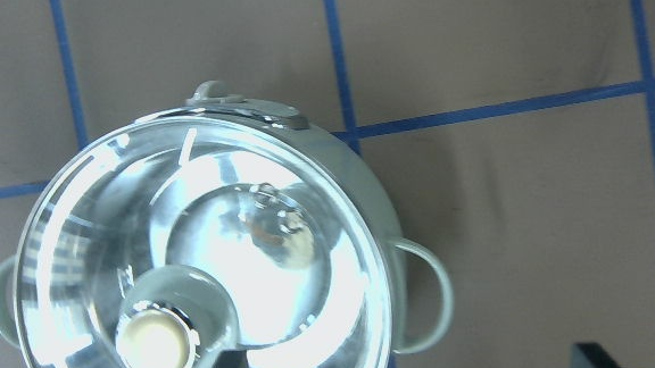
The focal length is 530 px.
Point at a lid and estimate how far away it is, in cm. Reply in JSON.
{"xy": [193, 239], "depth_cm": 41.6}
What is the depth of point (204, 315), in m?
0.30
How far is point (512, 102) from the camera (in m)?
0.43
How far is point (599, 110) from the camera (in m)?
0.43
